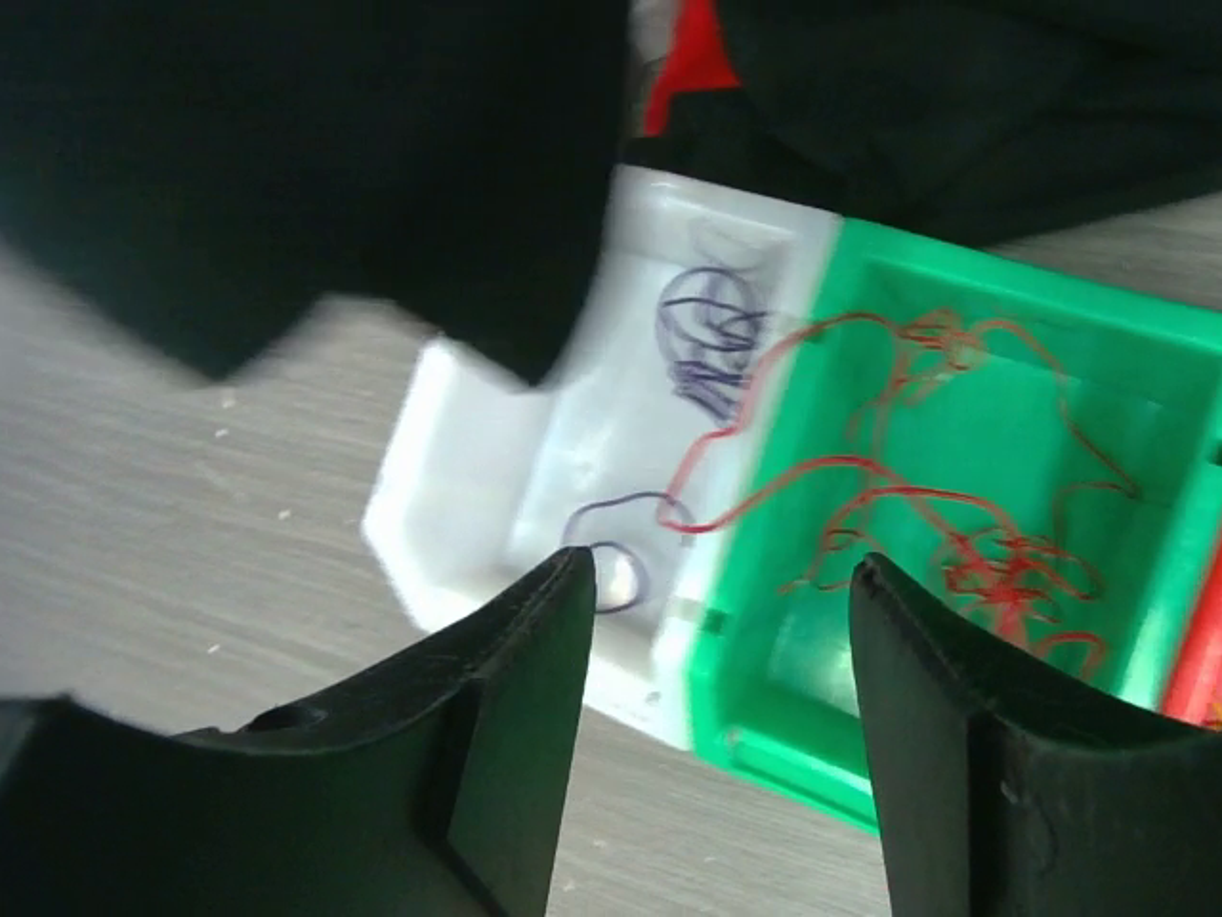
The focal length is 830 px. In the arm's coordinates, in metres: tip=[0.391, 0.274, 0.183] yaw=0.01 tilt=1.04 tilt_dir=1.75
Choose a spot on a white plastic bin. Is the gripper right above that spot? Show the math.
White plastic bin: at (526, 469)
Where the gripper would land: (846, 576)
Error right in the picture ≈ -0.130 m
Error up in the picture ≈ 0.044 m
Picture right, in the arm's axes = (cos(yaw), sin(yaw)) = (cos(0.01), sin(0.01)) = (1.000, 0.010)
Picture up, in the arm's axes = (-sin(yaw), cos(yaw)) = (-0.010, 1.000)
Move = error right × picture right + error up × picture up = -0.130 × (1.000, 0.010) + 0.044 × (-0.010, 1.000) = (-0.130, 0.043) m
Goal = tip + move = (0.391, 0.274) + (-0.130, 0.043) = (0.261, 0.317) m
Length of the move = √((-0.130)² + 0.043²) = 0.137 m
Lined up (within 0.02 m)? 0.137 ≥ 0.02, so no
